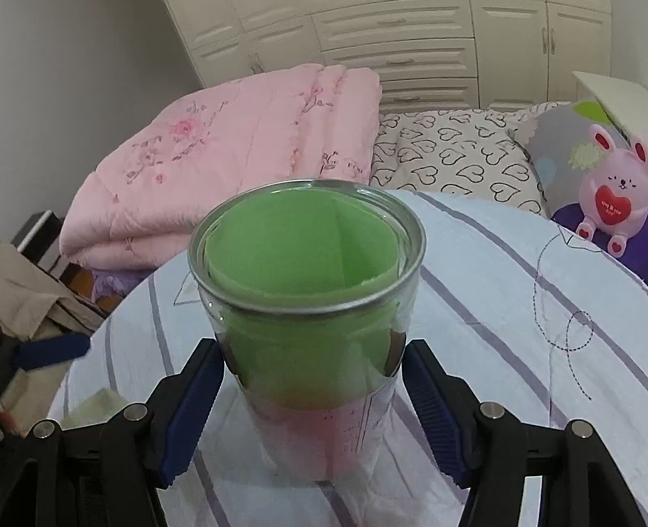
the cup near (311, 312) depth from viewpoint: 81 mm
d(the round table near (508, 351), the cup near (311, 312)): 157 mm
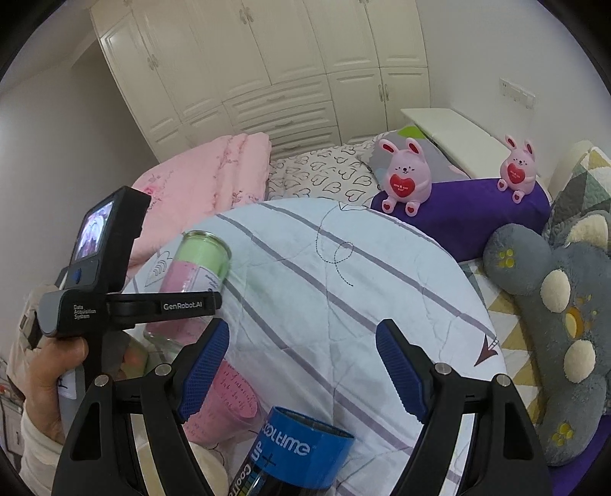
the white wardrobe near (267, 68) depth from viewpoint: 1252 mm
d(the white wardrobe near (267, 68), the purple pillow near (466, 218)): 1642 mm
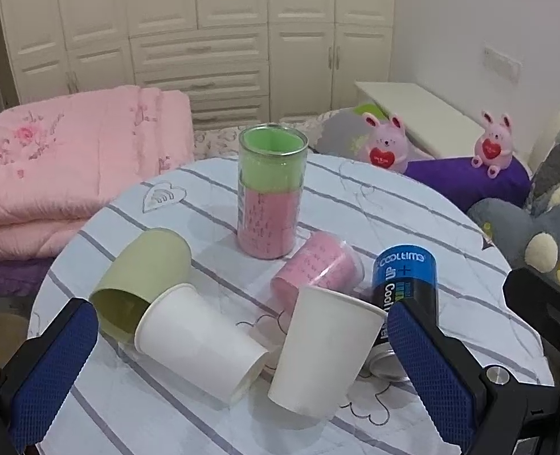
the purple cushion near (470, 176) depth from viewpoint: 805 mm
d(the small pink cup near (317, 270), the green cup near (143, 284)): 149 mm
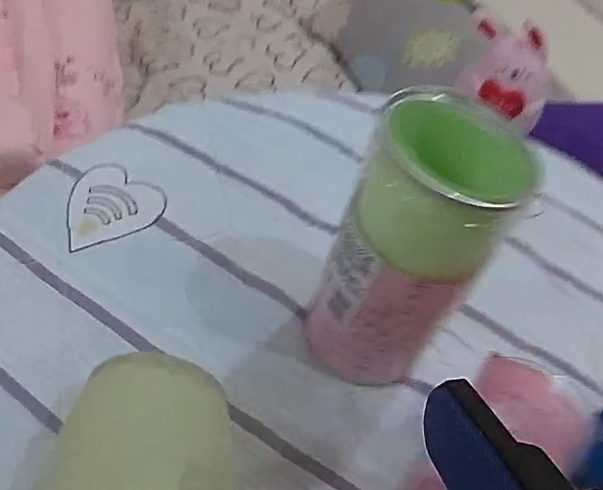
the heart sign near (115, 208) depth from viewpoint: 331 mm
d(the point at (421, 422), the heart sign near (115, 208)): 214 mm
